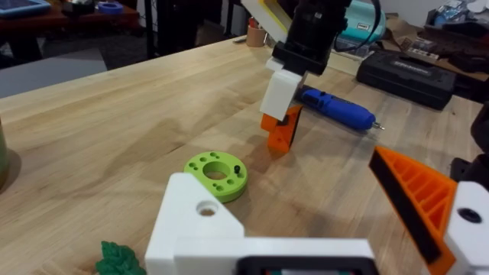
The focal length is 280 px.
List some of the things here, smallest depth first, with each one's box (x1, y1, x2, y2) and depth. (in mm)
1. green round disc: [183, 151, 248, 202]; 400 mm
2. blue electric screwdriver: [296, 86, 385, 131]; 548 mm
3. black plastic case: [357, 51, 456, 110]; 725 mm
4. brown cup: [246, 25, 266, 47]; 913 mm

